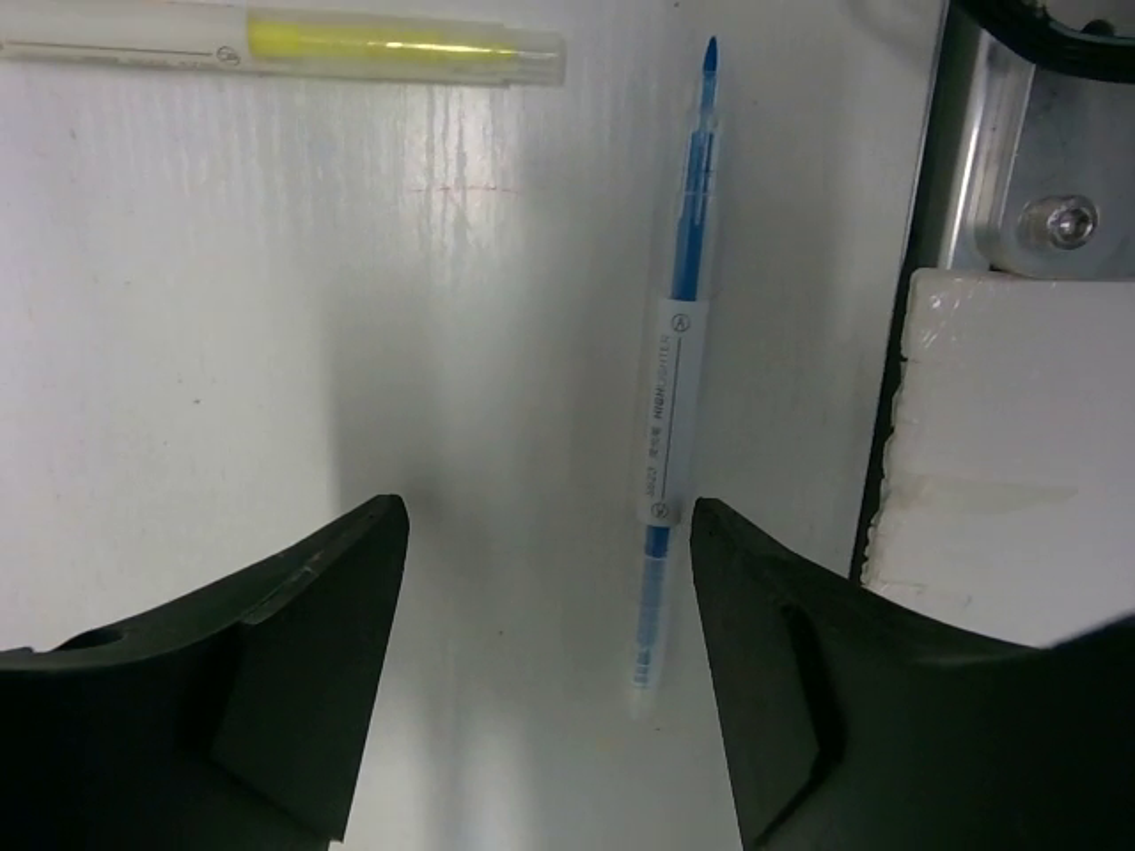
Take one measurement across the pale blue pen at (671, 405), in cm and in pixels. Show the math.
True span ≈ 13.0 cm
Edge pixels: (647, 691), (695, 122)
Apparent span = sqrt((695 - 647)^2 + (691 - 122)^2) = 571 px
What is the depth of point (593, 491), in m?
0.154
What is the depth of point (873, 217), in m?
0.136
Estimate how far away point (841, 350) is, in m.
0.145
